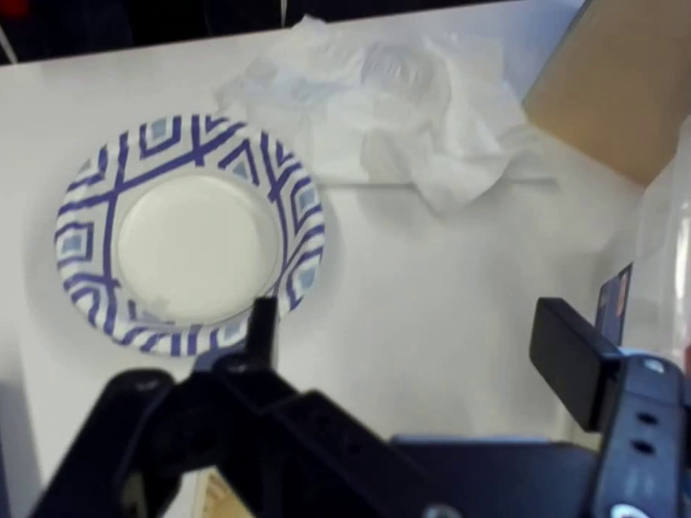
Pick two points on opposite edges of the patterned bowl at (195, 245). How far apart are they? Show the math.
True span ≈ 14.9 cm
Edges: (72, 301), (301, 165)
Span in the image = sqrt((301 - 72)^2 + (301 - 165)^2) = 266 px
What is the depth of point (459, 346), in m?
0.326
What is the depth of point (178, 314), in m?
0.313
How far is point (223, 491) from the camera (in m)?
0.232
